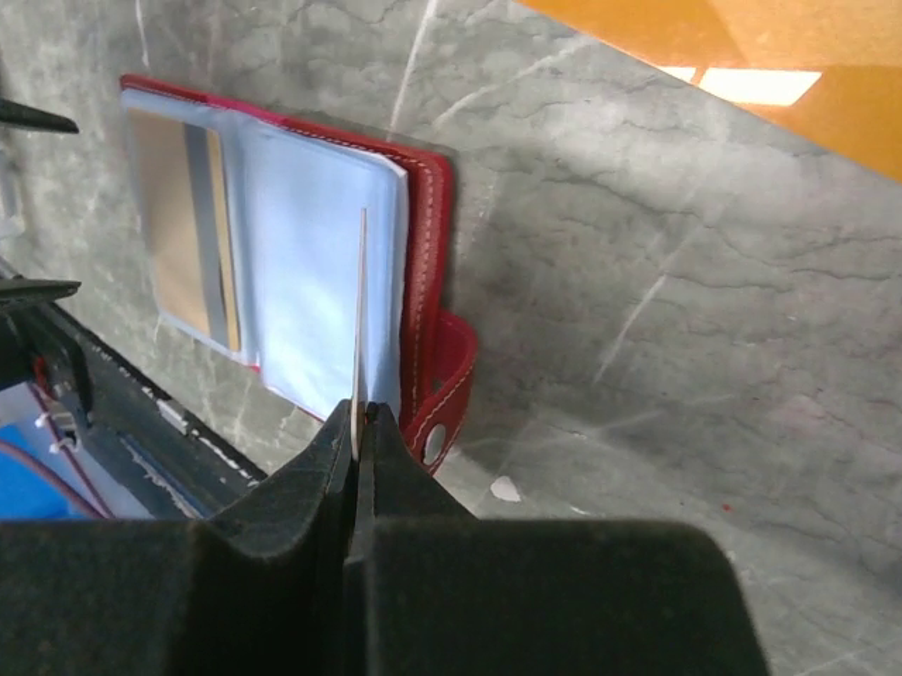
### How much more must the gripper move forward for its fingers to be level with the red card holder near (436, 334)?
~25 millimetres

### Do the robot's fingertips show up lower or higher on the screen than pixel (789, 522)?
Higher

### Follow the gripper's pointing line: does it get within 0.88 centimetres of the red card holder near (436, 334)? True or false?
False

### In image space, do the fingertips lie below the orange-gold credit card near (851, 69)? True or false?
True

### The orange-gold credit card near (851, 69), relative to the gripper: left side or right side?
Right

